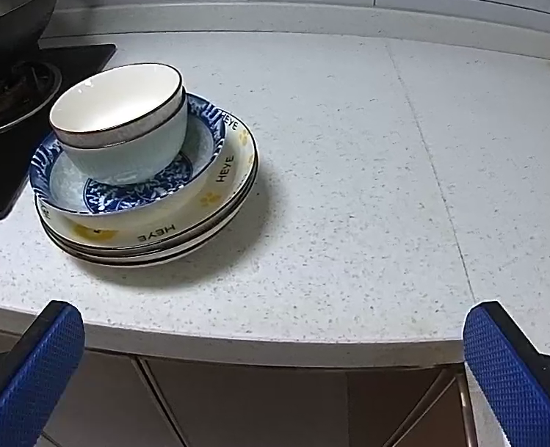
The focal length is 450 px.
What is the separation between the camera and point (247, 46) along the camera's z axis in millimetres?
660

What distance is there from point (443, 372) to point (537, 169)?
27.0cm

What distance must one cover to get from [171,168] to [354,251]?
17.5 centimetres

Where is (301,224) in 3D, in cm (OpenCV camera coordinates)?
(2.4, 0.1, 40.8)

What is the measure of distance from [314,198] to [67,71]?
43.9cm

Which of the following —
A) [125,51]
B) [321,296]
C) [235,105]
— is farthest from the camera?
[125,51]

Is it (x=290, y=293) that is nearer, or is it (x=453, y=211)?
(x=290, y=293)

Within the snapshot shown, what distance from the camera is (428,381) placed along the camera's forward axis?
403mm

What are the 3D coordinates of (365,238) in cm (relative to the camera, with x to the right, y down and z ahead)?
(8.0, 1.4, 39.7)

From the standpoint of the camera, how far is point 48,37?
0.70m

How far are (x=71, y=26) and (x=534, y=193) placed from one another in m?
0.77

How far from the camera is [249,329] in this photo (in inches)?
13.05

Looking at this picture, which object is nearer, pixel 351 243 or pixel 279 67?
pixel 351 243

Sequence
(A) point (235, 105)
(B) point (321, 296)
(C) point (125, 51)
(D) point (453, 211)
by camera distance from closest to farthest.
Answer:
(B) point (321, 296) → (D) point (453, 211) → (A) point (235, 105) → (C) point (125, 51)

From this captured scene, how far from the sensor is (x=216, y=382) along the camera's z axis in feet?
1.36

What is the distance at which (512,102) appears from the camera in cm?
57.8

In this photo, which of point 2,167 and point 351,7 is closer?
point 2,167

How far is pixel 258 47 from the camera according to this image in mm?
661

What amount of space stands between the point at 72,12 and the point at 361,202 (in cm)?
61.0

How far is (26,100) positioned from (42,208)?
28.7 centimetres

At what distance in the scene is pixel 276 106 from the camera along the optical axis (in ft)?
1.78

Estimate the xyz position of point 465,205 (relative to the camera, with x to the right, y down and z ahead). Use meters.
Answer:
(0.194, -0.015, 0.429)

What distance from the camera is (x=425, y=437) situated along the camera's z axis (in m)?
0.45
